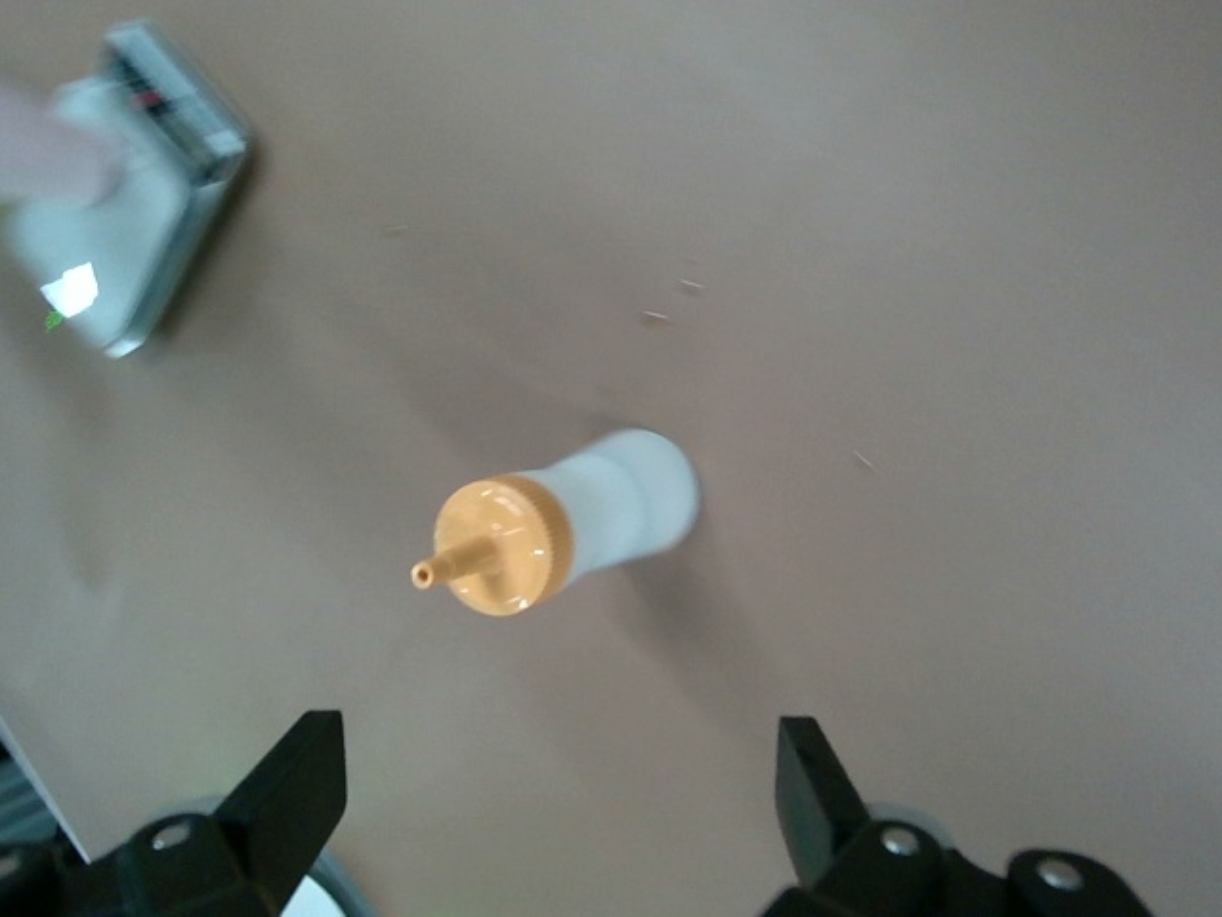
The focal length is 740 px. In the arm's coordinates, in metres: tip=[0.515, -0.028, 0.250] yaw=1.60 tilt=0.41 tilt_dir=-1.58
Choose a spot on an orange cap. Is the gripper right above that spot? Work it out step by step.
Orange cap: pixel (503, 535)
Going straight down, the gripper lands at: (779, 526)
Error right in the image ≈ -0.071 m
Error up in the image ≈ 0.022 m
Image right, in the arm's axes = (cos(yaw), sin(yaw)) = (cos(1.60), sin(1.60)) = (-0.029, 1.000)
Image up, in the arm's axes = (-sin(yaw), cos(yaw)) = (-1.000, -0.029)
Move = error right × image right + error up × image up = -0.071 × (-0.029, 1.000) + 0.022 × (-1.000, -0.029) = (-0.020, -0.072) m
Goal = tip + move = (0.515, -0.028) + (-0.020, -0.072) = (0.495, -0.100) m
Distance to move = √((-0.020)² + (-0.072)²) = 0.075 m
Lined up (within 0.02 m)? 0.075 ≥ 0.02, so no
